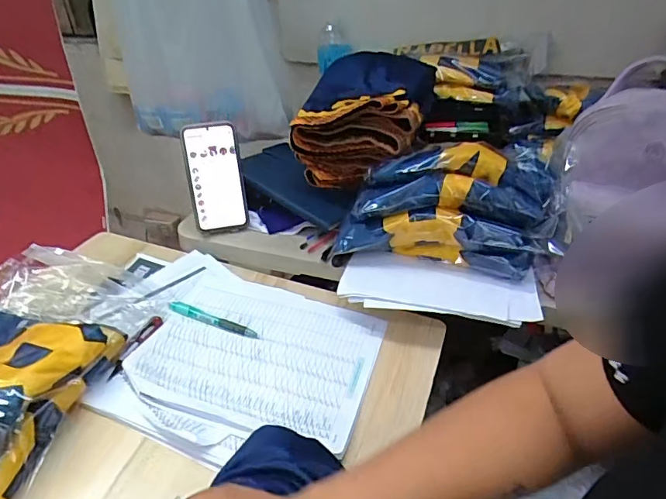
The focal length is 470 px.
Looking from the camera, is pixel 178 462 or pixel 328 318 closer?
pixel 178 462

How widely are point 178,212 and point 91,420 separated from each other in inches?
49.21

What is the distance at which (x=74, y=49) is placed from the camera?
4.526ft

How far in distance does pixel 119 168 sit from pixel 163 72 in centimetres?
84.4

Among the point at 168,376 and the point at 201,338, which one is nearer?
the point at 168,376

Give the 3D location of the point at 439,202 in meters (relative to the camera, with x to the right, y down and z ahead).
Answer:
(0.138, -0.061, 0.609)

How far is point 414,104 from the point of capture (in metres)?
0.64

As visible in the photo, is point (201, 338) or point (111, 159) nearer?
point (201, 338)

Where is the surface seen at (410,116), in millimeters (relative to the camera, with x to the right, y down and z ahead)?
(106, -181, 643)

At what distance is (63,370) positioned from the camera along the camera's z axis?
497 mm

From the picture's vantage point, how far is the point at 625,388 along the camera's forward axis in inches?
11.73

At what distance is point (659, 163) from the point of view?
52.8 centimetres

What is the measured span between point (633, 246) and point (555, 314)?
11.9 centimetres

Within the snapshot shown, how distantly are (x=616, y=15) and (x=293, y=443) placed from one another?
1.00 m

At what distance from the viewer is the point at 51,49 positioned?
99.7cm

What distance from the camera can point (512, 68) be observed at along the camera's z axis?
0.88m

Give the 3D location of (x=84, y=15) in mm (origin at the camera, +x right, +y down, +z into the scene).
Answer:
(-755, -712, 1436)

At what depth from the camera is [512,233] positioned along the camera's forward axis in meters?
0.59

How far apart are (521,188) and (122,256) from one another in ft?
2.02

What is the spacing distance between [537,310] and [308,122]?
0.40 meters

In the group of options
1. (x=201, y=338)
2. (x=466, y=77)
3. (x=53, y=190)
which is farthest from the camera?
(x=53, y=190)

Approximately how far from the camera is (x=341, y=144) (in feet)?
2.27

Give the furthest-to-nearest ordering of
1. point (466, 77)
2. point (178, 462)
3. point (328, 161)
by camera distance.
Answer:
point (466, 77) → point (328, 161) → point (178, 462)
